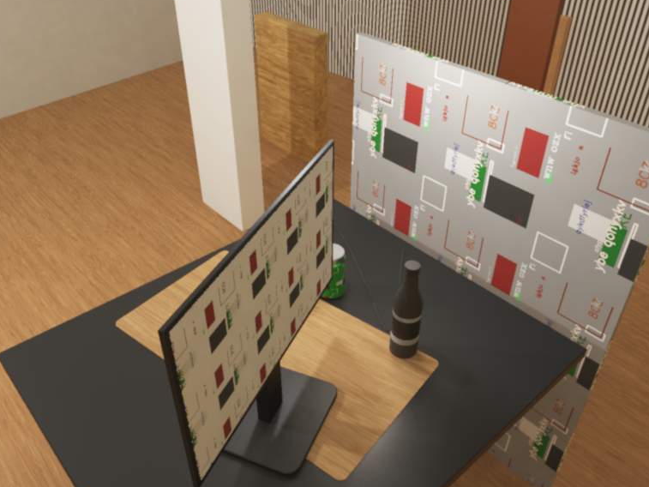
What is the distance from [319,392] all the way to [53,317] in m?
1.574

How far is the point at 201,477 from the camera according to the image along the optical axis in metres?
0.866

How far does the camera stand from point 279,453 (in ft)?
3.517

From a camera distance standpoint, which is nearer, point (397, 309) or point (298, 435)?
point (298, 435)

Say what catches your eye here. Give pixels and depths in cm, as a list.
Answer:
- bottle (406, 314): 119.2 cm
- monitor (254, 335): 92.4 cm

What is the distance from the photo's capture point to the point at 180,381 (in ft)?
2.422

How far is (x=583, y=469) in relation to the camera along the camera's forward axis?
181.9cm

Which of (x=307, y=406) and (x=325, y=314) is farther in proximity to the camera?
(x=325, y=314)

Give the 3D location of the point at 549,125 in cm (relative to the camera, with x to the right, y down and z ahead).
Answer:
(47.4, -24.9, 125.9)

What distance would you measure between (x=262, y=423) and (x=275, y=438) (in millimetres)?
43

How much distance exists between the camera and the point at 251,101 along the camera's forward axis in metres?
2.504

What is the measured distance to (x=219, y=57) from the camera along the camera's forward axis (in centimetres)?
235.7

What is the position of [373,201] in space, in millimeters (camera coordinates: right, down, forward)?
(148, -126, 1806)

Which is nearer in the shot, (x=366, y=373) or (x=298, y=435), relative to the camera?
(x=298, y=435)

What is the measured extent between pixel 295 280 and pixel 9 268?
2040 millimetres

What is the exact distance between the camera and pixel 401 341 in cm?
123.9

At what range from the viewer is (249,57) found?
2396 mm

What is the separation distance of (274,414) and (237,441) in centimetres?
8.6
